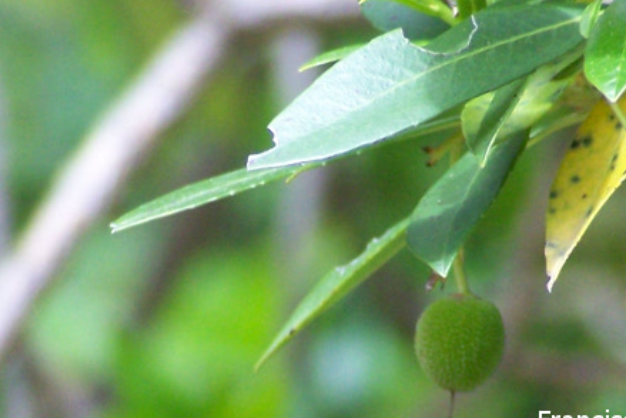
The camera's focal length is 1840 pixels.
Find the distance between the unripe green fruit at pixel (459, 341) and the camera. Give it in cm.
38.2 centimetres.

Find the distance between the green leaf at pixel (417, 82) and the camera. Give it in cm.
33.4 centimetres.

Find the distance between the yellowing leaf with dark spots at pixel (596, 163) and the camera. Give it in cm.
35.6 centimetres.

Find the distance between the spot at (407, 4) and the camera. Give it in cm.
38.2 centimetres.

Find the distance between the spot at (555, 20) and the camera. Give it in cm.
34.7 centimetres.

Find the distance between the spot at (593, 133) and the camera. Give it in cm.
36.2 centimetres.

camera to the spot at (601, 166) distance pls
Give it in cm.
35.5 centimetres.

